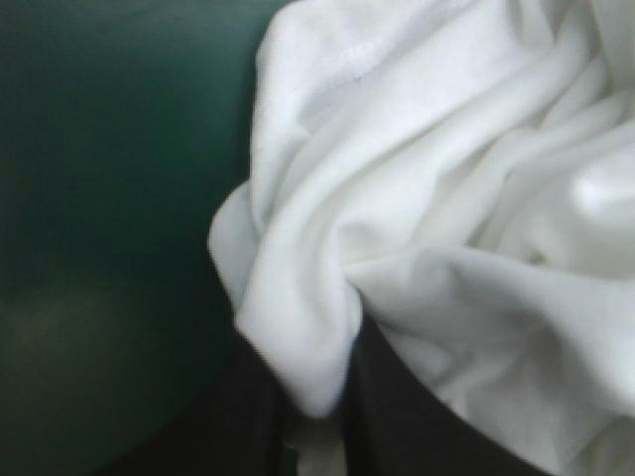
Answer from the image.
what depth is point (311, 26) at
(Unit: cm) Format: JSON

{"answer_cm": 10.2}

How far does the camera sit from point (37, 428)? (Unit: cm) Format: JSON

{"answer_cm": 11.6}

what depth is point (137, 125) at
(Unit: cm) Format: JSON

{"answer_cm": 10.0}

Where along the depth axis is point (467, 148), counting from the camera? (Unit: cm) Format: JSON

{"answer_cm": 10.9}

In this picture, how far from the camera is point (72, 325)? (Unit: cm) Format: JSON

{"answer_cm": 11.0}

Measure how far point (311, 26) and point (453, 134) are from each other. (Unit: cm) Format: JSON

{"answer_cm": 3.8}

